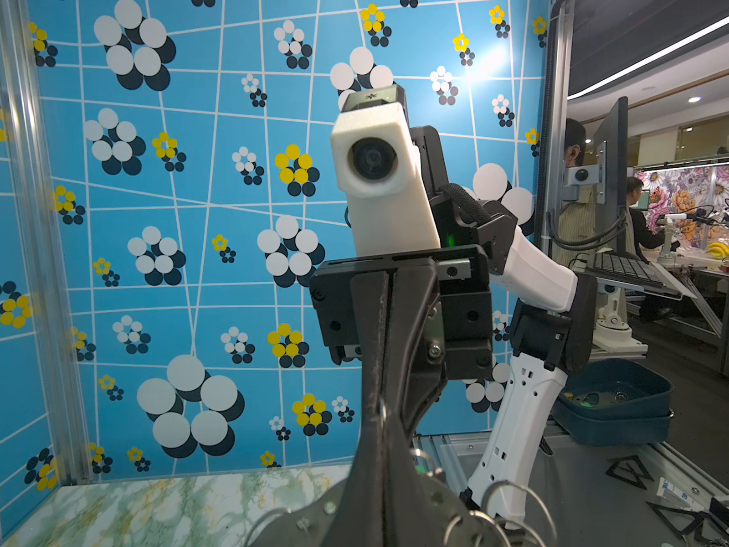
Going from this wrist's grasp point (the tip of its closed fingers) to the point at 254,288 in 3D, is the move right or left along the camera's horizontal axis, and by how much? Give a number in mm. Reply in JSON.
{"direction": "left", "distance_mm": 237}

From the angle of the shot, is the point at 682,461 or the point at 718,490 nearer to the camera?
the point at 718,490

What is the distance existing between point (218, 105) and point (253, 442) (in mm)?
683

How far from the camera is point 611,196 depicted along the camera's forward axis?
502 mm

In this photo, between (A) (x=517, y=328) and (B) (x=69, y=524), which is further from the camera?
(B) (x=69, y=524)

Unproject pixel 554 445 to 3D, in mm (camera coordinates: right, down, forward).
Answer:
(438, 367, 701)

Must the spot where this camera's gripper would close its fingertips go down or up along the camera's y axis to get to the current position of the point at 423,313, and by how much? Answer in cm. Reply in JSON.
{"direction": "up", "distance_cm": 3.0}

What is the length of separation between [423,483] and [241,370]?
700mm

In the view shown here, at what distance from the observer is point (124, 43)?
561 mm

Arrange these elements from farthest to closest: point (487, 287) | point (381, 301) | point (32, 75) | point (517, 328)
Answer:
point (32, 75)
point (517, 328)
point (487, 287)
point (381, 301)

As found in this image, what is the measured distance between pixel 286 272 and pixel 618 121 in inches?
25.27

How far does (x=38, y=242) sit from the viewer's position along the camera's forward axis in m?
0.60

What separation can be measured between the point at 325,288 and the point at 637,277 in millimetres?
674

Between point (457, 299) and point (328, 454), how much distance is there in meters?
0.71

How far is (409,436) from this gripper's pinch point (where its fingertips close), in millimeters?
24

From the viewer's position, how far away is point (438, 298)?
14.9cm

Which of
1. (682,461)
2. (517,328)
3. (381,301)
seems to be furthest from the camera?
(682,461)

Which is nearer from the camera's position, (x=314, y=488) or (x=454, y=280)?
(x=454, y=280)

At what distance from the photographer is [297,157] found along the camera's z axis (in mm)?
613

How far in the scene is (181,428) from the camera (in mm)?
725

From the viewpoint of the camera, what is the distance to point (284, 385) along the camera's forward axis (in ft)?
2.35

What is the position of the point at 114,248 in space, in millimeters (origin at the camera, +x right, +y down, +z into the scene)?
(-502, -49, 638)

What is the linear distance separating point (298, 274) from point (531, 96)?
605 millimetres

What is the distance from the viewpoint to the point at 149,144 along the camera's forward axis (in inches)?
23.58

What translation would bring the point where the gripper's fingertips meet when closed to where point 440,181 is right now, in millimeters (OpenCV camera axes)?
(60, -118, 154)

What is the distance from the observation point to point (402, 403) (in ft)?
0.34

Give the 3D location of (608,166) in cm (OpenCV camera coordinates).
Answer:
(44.0, -18.1, 51.8)
